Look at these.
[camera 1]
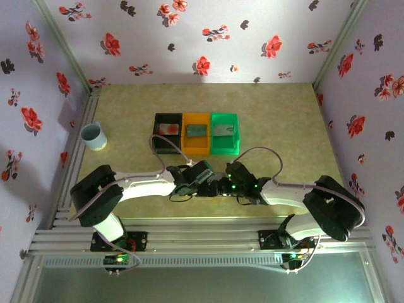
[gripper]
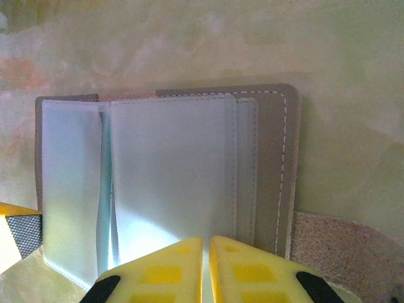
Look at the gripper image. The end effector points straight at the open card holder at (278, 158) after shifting 0.02 m right and 0.04 m up.
